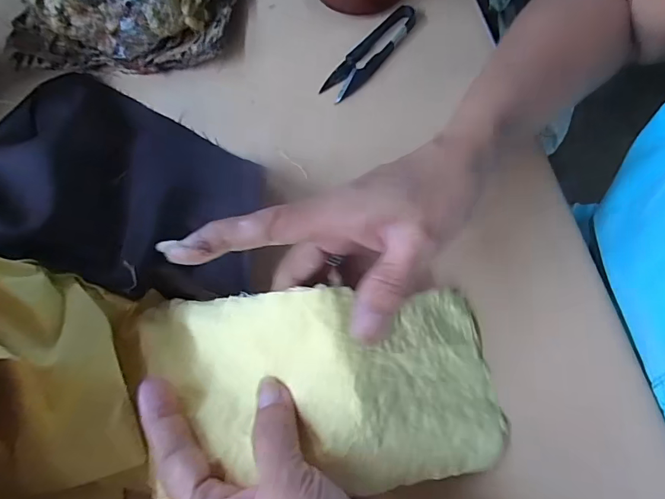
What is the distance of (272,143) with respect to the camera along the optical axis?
29.1 centimetres

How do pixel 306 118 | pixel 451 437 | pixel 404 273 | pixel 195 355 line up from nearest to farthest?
pixel 404 273 → pixel 451 437 → pixel 195 355 → pixel 306 118

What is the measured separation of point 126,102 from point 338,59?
153 mm

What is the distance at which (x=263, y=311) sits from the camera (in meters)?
0.215

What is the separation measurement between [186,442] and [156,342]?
0.060 m

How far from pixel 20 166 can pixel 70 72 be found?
0.102m

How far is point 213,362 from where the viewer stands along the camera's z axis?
0.748ft

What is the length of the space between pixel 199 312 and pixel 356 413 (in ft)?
0.327

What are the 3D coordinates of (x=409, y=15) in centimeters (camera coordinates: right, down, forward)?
(6.0, -18.1, 30.5)

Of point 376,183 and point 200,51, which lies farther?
point 200,51

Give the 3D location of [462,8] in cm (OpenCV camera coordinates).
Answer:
(10.4, -19.3, 30.8)

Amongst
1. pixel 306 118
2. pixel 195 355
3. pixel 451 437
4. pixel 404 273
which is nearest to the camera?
pixel 404 273

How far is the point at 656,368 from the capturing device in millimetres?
207

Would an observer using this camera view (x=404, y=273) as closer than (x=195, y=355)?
Yes

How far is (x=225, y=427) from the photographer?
8.32 inches

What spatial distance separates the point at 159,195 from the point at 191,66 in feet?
0.363

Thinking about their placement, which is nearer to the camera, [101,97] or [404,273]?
[404,273]

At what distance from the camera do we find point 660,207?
21.1cm

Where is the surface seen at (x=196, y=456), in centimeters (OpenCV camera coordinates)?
(-5.5, 8.5, 19.8)

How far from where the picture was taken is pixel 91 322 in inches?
8.97

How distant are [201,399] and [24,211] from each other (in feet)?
0.443

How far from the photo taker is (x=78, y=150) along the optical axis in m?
0.274

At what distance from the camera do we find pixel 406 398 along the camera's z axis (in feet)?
0.671
